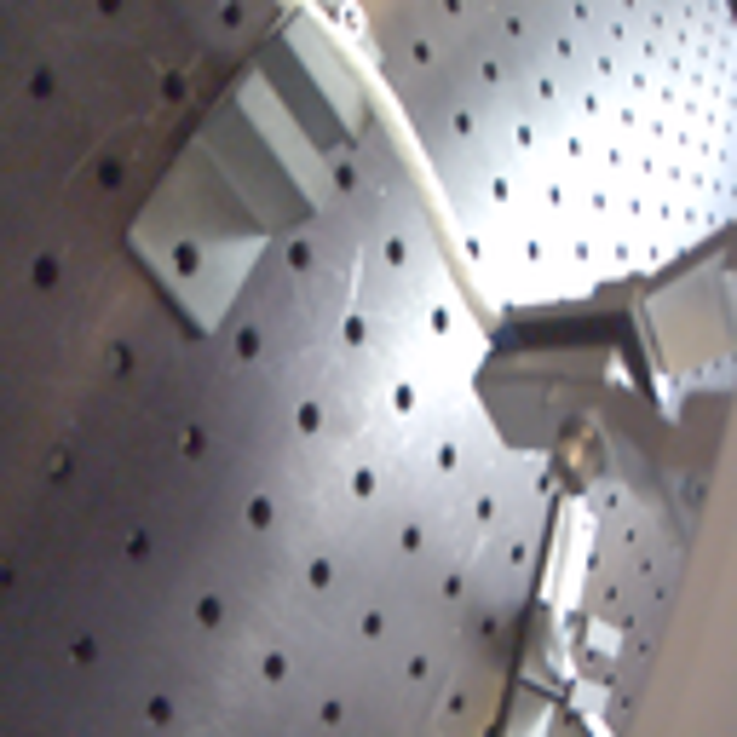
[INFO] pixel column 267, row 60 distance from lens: 15 cm
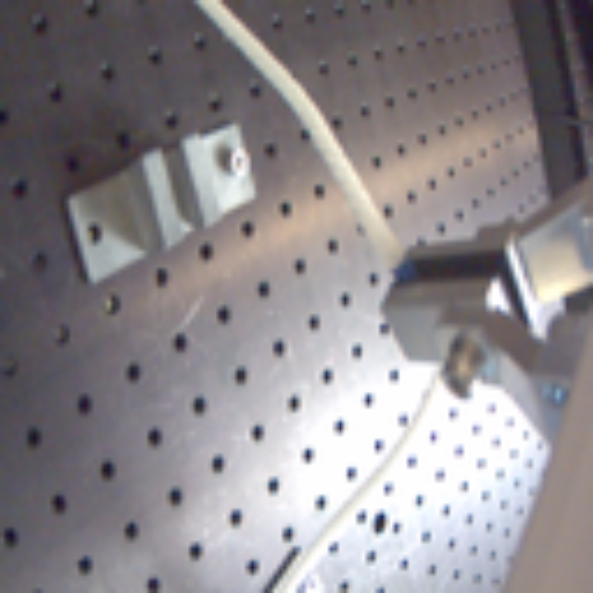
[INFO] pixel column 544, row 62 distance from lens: 48 cm
